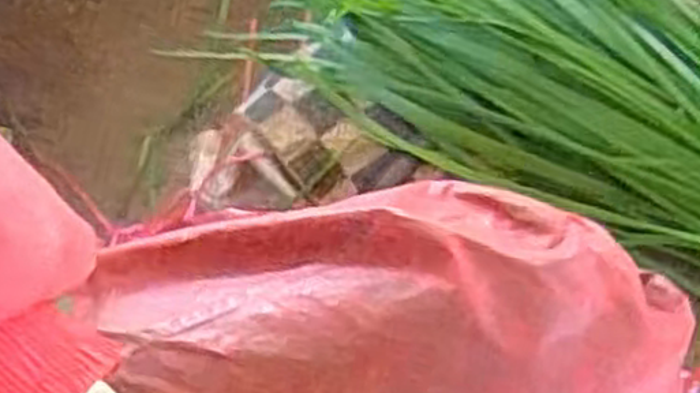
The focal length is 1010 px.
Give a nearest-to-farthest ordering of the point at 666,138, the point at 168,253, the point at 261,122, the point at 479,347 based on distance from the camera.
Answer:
the point at 479,347 < the point at 168,253 < the point at 666,138 < the point at 261,122

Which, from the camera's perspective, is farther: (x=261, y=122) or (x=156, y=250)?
(x=261, y=122)

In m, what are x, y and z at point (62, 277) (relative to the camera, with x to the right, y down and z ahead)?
(-0.080, 0.023, 0.288)

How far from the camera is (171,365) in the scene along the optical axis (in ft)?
1.163

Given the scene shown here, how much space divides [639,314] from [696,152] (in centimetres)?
21.3

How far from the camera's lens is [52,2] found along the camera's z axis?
104.9 cm

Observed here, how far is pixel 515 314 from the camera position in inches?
13.20

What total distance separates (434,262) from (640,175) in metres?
0.237

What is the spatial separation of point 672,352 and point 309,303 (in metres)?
0.131

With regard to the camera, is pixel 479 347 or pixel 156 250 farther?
pixel 156 250

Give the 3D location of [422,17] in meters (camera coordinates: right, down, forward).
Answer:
(0.043, -0.105, 0.602)

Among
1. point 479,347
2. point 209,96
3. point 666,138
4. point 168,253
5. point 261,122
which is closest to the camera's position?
point 479,347

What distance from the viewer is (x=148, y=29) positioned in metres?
1.019

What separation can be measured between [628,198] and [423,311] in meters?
0.243

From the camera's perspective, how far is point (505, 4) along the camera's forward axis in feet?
1.965

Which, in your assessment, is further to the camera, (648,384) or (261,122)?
(261,122)

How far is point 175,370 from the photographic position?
1.159ft

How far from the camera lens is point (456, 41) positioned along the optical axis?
0.592 metres

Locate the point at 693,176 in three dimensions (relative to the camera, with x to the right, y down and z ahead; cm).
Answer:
(18.4, -1.1, 53.1)

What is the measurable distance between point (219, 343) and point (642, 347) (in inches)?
5.79

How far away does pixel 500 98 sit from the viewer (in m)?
0.575

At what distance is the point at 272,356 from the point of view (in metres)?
0.344

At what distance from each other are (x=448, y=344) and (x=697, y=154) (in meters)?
0.262
